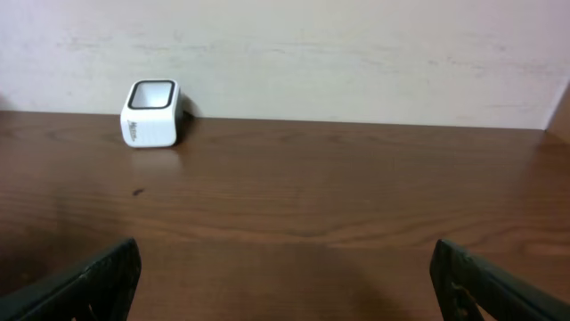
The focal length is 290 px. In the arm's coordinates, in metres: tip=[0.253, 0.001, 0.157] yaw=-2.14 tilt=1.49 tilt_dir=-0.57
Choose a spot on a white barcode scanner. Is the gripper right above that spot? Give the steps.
White barcode scanner: at (153, 112)
Going straight down, the gripper lands: below the picture
Offset right in the picture ≈ -0.214 m
Offset up in the picture ≈ 0.384 m
Picture right, in the arm's axes = (cos(yaw), sin(yaw)) = (cos(-2.14), sin(-2.14)) = (-0.539, -0.842)
Picture up, in the arm's axes = (-sin(yaw), cos(yaw)) = (0.842, -0.539)
Move = offset right * picture right + offset up * picture up = -0.214 * (-0.539, -0.842) + 0.384 * (0.842, -0.539) = (0.439, -0.027) m
Goal = tip + move = (0.253, 0.001) + (0.439, -0.027) = (0.692, -0.026) m
Length of the move = sqrt(0.439^2 + (-0.027)^2) = 0.440 m
Lined up (within 0.02 m)? 0.440 >= 0.02, so no
